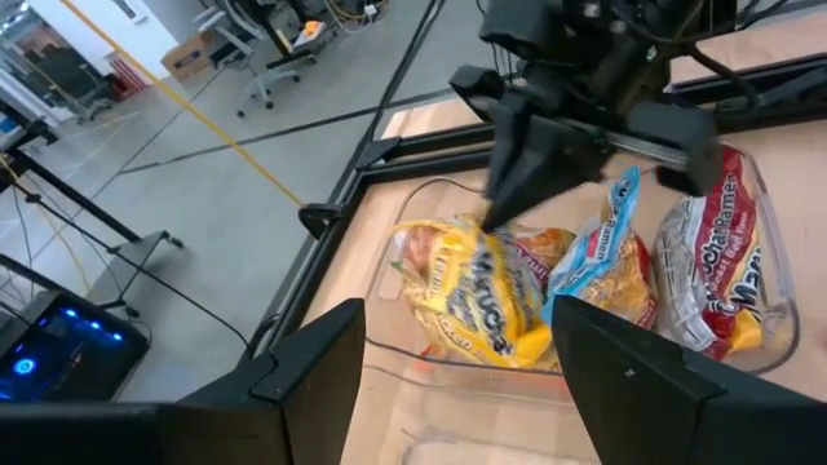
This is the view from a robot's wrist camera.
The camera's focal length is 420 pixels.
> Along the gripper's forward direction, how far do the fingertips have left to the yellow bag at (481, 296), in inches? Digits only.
6.1
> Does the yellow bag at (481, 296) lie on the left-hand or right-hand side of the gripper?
right
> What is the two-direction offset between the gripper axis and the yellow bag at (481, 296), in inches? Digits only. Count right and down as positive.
1.3, 3.1
